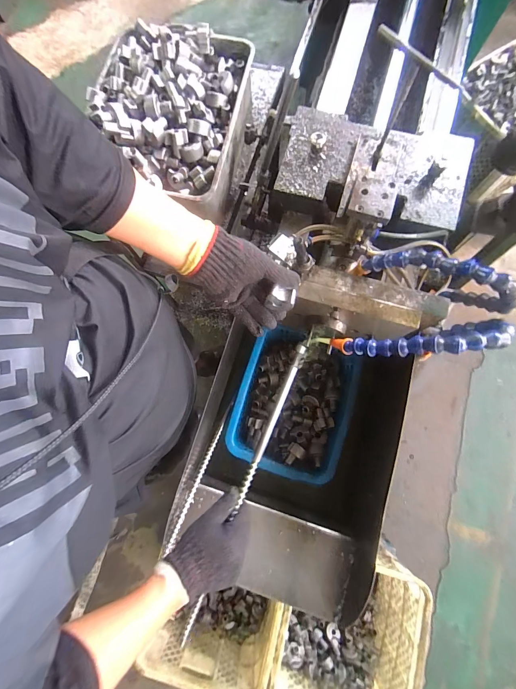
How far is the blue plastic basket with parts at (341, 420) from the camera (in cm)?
73.1
